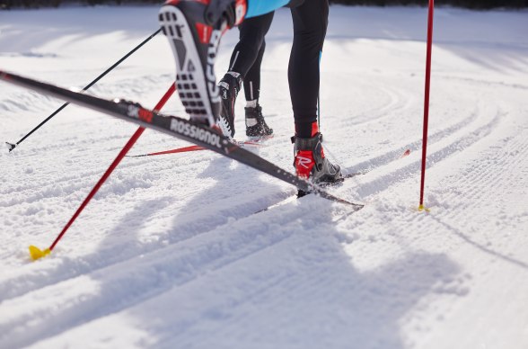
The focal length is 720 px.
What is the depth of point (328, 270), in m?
2.178
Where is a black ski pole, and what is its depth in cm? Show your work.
Position in the image: (86, 88)
Opposite edges: (9, 149), (160, 29)
Span in pixels = sqrt((160 - 9)**2 + (149 - 29)**2) = 193 px
Real span ~ 81.2 cm
Distance from the camera = focal length * real span / span in pixels = 720 * 81.2 / 193 = 302.9 cm
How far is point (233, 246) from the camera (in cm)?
228.1
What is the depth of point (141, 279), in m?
2.121
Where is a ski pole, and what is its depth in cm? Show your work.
Position in the image: (101, 181)
Opposite edges: (33, 260), (175, 87)
Span in pixels = sqrt((175 - 33)**2 + (260 - 87)**2) = 224 px
Real span ~ 69.0 cm
Distance from the camera = focal length * real span / span in pixels = 720 * 69.0 / 224 = 221.8 cm
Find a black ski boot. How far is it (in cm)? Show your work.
Position in the image: (228, 102)
Opposite edges: (225, 135), (232, 71)
Span in pixels = sqrt((232 - 225)**2 + (135 - 71)**2) = 64 px
Real span ~ 27.7 cm
Distance from the camera = focal length * real span / span in pixels = 720 * 27.7 / 64 = 311.6 cm
